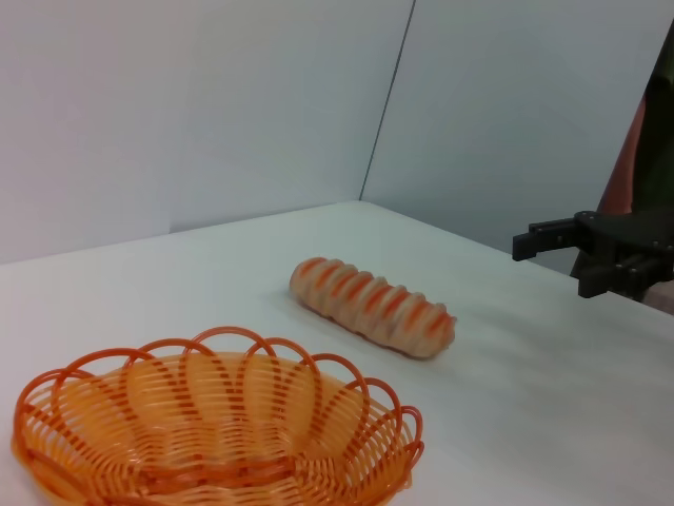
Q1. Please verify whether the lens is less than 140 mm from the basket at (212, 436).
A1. no

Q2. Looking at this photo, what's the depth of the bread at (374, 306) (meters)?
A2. 0.493 m

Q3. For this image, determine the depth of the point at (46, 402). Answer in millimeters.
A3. 286 mm

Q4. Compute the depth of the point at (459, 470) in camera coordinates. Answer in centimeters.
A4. 36.7 cm

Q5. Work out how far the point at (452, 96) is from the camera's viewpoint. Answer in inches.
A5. 33.8 in

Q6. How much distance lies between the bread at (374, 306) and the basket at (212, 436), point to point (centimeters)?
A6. 20.0 cm

